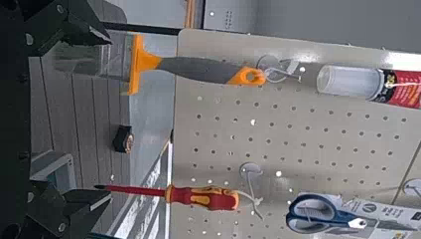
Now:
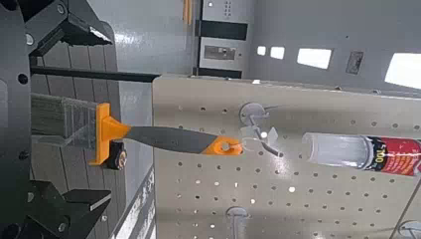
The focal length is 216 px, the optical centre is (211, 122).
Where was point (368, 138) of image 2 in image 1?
[380, 70]
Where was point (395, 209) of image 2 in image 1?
[400, 167]
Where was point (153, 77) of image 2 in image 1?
[176, 29]
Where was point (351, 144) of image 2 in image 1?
[365, 75]
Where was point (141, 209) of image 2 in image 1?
[138, 213]
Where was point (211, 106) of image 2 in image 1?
[232, 57]
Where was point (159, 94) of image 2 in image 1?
[184, 44]
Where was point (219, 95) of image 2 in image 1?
[239, 47]
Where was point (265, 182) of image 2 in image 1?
[278, 137]
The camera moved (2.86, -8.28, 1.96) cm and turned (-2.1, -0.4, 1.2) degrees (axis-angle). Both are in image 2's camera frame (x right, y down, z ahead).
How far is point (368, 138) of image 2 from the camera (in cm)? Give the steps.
Match in image 1: (380, 70)
Lens distortion: small
Without the rotation = (380, 70) rotated by (2.1, 0.4, -1.2) degrees = (383, 58)
Parallax in y = 58 - 138 = -80 px
Pixels from centre = 58 - 122 = -64 px
Depth = (focal length · move down - pixels from centre · move ahead) / parallax = (216 · (-8.28) - (-64) · 1.96) / (-80) = (-1788.48 - (-125.44)) / (-80) = -1663.04 / (-80) = 20.8 cm
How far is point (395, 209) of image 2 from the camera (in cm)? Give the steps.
Match in image 1: (400, 167)
Lens distortion: small
Without the rotation = (400, 167) rotated by (2.1, 0.4, -1.2) degrees = (402, 155)
Parallax in y = 155 - 209 = -54 px
Pixels from centre = 155 - 122 = 33 px
Depth = (focal length · move down - pixels from centre · move ahead) / parallax = (216 · (-8.28) - 33 · 1.96) / (-54) = (-1788.48 - 64.68) / (-54) = -1853.16 / (-54) = 34.3 cm
